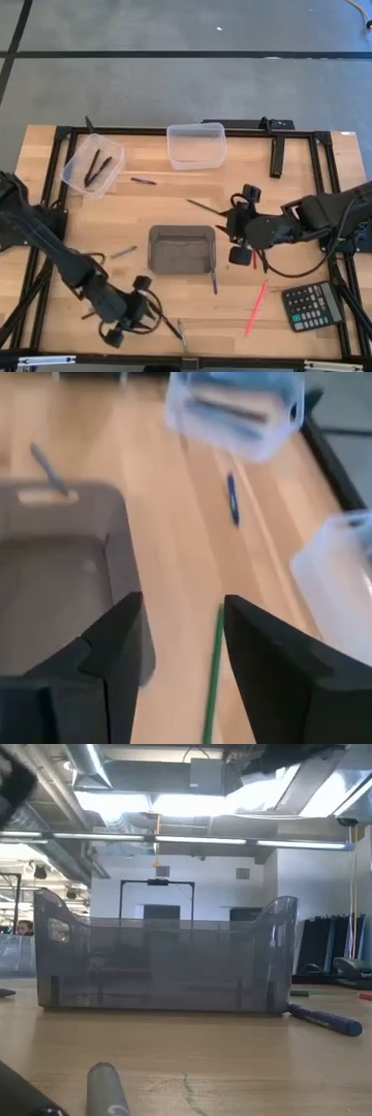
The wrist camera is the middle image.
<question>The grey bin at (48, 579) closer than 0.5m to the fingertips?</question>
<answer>Yep.</answer>
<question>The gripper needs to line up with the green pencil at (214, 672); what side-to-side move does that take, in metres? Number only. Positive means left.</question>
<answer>-0.058</answer>
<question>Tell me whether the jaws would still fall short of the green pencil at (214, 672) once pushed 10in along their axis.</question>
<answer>Nope.</answer>
